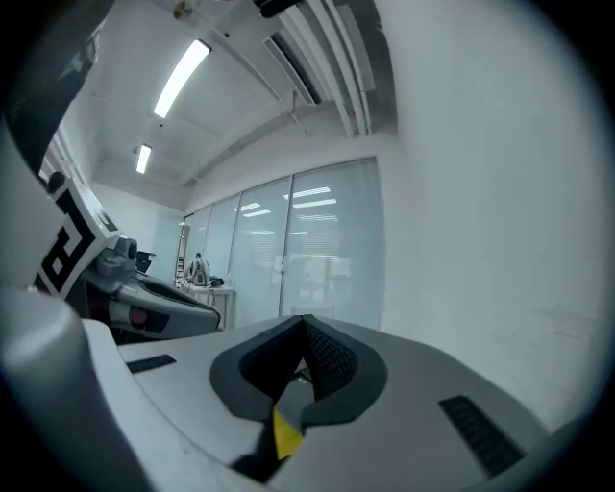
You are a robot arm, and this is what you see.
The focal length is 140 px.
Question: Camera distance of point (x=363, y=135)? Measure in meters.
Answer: 1.43 meters from the camera.

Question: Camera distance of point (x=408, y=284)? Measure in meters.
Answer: 1.03 meters from the camera.

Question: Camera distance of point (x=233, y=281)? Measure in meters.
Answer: 2.03 meters from the camera.

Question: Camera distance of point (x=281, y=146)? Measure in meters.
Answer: 2.02 meters from the camera.

